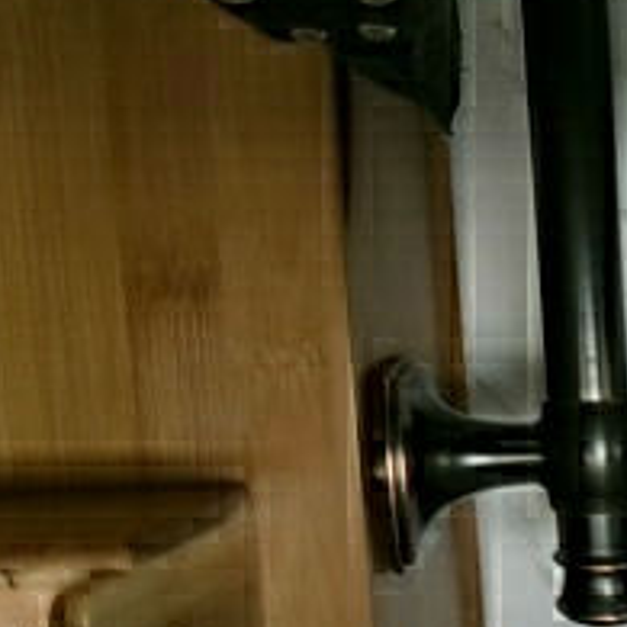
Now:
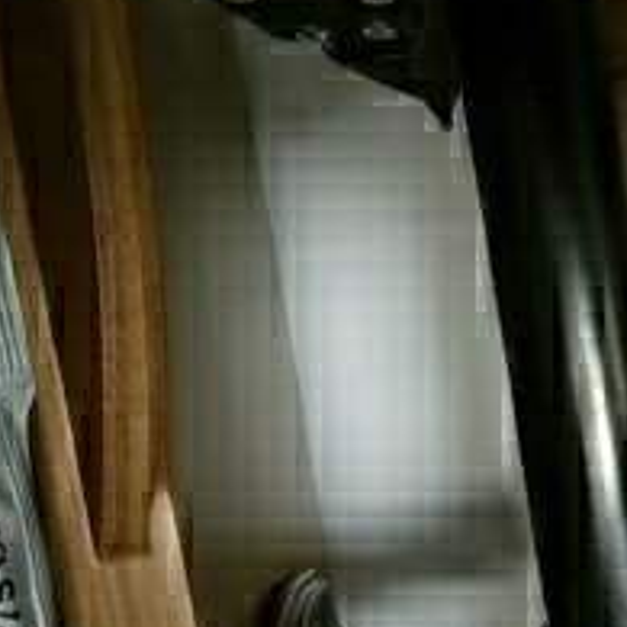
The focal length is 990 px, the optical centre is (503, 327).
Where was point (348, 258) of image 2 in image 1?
out of view
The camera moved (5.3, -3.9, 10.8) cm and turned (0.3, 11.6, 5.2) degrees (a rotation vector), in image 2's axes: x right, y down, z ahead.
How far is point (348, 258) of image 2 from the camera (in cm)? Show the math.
Match in image 1: out of view, so can't triangulate
Depth by eye ≈ 21.5 cm
